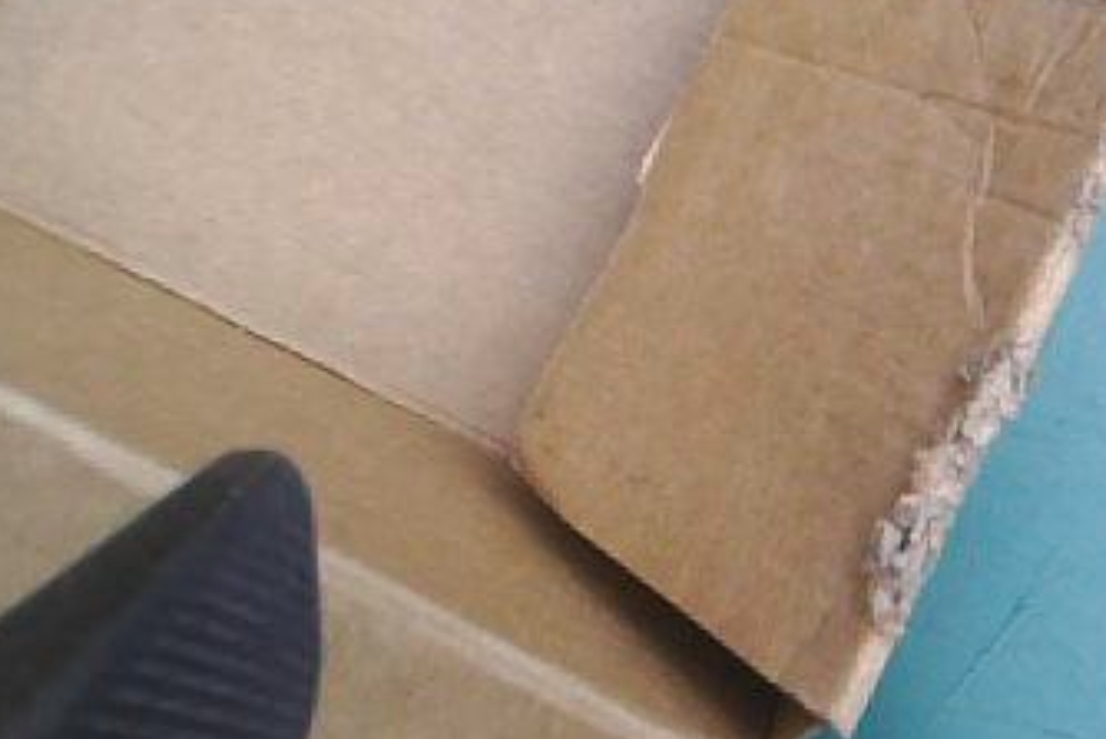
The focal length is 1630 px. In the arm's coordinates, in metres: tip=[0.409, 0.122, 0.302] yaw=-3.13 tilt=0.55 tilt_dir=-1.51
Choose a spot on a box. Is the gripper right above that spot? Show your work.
Box: pixel (538, 48)
Spot straight below the gripper: (807, 494)
Offset right in the picture ~ -0.058 m
Offset up in the picture ~ 0.092 m
Picture right, in the arm's axes = (cos(yaw), sin(yaw)) = (cos(-3.13), sin(-3.13)) = (-1.000, -0.012)
Picture up, in the arm's axes = (-sin(yaw), cos(yaw)) = (0.012, -1.000)
Move = offset right * picture right + offset up * picture up = -0.058 * (-1.000, -0.012) + 0.092 * (0.012, -1.000) = (0.059, -0.091) m
New position = tip + move = (0.409, 0.122) + (0.059, -0.091) = (0.468, 0.031) m
Distance to move = sqrt(0.059**2 + (-0.091)**2) = 0.108 m
Lined up (within 0.02 m)? 0.108 >= 0.02, so no
